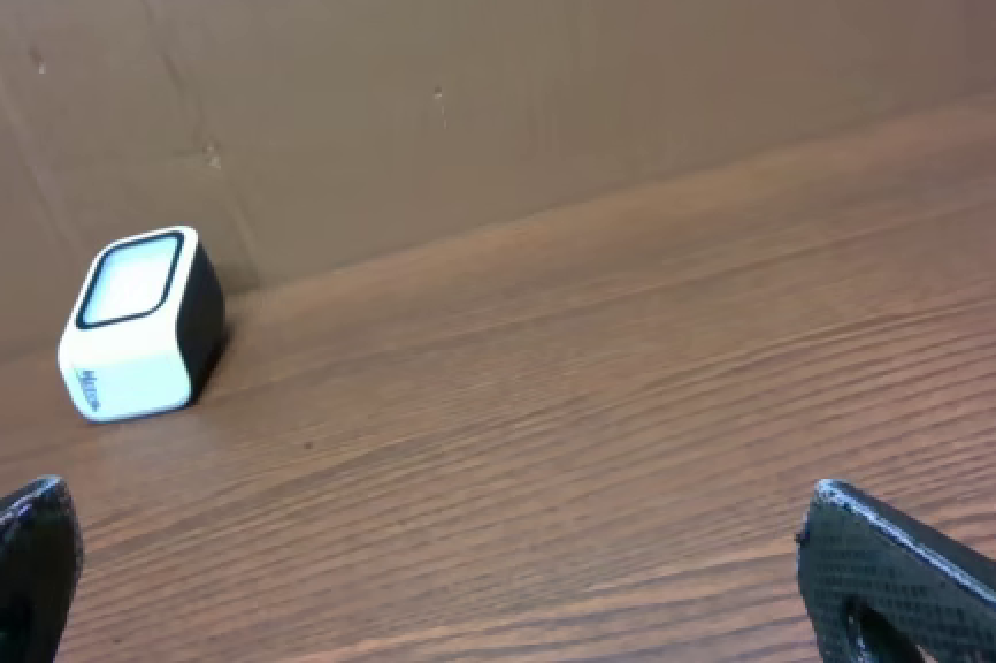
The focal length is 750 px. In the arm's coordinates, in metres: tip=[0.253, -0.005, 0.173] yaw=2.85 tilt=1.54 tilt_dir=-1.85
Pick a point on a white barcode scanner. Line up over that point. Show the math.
White barcode scanner: pixel (143, 332)
Spot straight below the gripper: below the picture
Gap right in the picture ≈ -0.242 m
Gap up in the picture ≈ 0.345 m
Picture right, in the arm's axes = (cos(yaw), sin(yaw)) = (cos(2.85), sin(2.85)) = (-0.958, 0.287)
Picture up, in the arm's axes = (-sin(yaw), cos(yaw)) = (-0.287, -0.958)
Move = gap right × picture right + gap up × picture up = -0.242 × (-0.958, 0.287) + 0.345 × (-0.287, -0.958) = (0.133, -0.400) m
Goal = tip + move = (0.253, -0.005) + (0.133, -0.400) = (0.386, -0.405) m
Length of the move = √(0.133² + (-0.400)²) = 0.422 m
Lined up already (within 0.02 m)? 0.422 ≥ 0.02, so no
